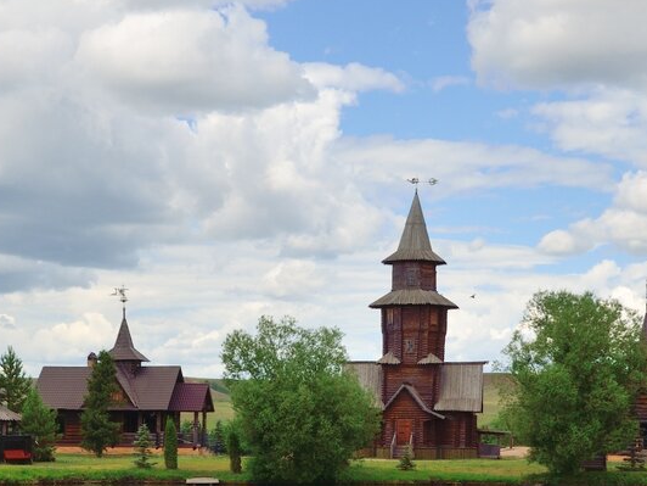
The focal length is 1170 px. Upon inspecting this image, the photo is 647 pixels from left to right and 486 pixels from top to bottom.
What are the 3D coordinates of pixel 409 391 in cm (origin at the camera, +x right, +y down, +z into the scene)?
(576, 998, 7775)

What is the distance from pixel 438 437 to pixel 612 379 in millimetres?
19051

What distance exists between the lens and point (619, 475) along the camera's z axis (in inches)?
2544

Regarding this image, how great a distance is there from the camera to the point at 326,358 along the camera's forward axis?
66330 mm

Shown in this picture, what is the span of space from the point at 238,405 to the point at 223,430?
45.2 ft

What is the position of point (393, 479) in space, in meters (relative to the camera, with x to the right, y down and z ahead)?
(3.89, 13.12, 64.07)

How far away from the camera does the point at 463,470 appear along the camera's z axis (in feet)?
219

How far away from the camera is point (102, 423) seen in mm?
74528

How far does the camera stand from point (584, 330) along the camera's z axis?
63462mm

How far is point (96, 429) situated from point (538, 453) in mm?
28636

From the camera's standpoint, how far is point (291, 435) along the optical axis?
61.6 meters

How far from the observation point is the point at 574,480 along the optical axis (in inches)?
2512

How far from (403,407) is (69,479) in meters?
25.5

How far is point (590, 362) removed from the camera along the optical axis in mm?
62973

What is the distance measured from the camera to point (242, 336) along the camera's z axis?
67790 millimetres

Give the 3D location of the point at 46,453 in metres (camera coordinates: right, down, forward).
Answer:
(-16.75, 12.74, 69.88)
